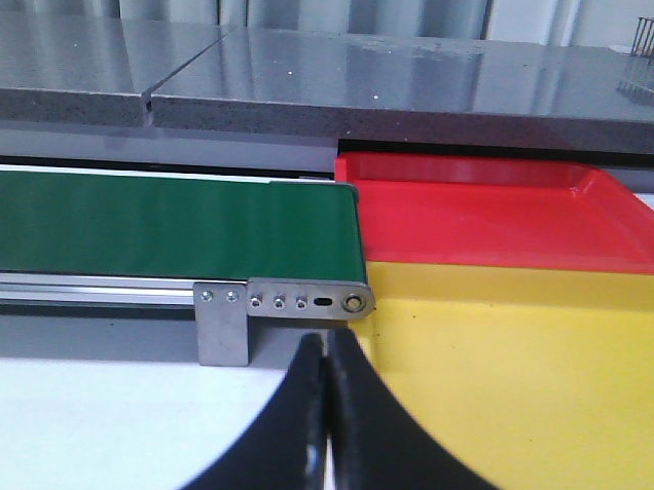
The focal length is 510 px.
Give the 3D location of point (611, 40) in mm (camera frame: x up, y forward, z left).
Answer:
(472, 1171, -656)

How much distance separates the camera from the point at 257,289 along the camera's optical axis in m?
0.32

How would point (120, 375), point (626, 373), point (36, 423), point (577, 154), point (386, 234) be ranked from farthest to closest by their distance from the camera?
point (577, 154), point (386, 234), point (626, 373), point (120, 375), point (36, 423)

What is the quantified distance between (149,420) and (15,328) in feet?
0.46

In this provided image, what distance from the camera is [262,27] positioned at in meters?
1.12

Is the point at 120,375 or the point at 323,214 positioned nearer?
the point at 120,375

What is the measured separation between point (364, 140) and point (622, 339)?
1.136 feet

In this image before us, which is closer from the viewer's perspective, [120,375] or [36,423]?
[36,423]

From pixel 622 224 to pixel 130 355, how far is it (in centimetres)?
49.4

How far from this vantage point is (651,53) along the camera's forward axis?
109.3 centimetres

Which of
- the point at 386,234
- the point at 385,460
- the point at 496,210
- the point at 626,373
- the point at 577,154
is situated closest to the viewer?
the point at 385,460

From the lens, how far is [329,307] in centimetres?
32.4

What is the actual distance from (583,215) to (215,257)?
43.5 centimetres

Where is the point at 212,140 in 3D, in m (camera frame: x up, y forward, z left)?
(0.126, 0.605, 0.138)

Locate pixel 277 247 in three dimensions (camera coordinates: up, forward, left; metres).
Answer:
(-0.001, 0.355, 0.035)

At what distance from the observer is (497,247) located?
0.50 meters

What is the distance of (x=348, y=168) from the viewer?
60.1cm

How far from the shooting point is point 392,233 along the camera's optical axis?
51.7cm

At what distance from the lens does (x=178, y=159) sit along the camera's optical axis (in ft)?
2.06

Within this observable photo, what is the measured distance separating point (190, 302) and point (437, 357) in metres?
0.18

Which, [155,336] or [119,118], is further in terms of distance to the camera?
[119,118]

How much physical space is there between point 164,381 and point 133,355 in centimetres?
3.5

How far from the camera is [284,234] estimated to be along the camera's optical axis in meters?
0.37
